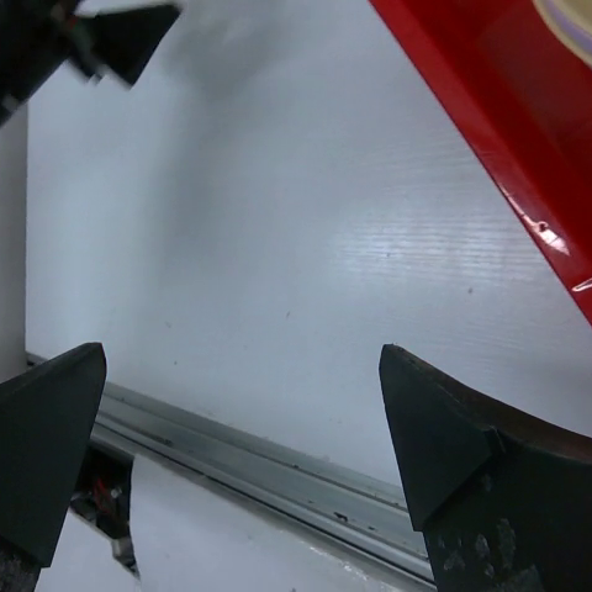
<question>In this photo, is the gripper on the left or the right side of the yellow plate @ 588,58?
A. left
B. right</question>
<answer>A.</answer>
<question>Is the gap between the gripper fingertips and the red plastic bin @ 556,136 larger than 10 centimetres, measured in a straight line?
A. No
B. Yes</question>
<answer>B.</answer>
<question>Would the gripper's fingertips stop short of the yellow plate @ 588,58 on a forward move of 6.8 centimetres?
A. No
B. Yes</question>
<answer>B.</answer>
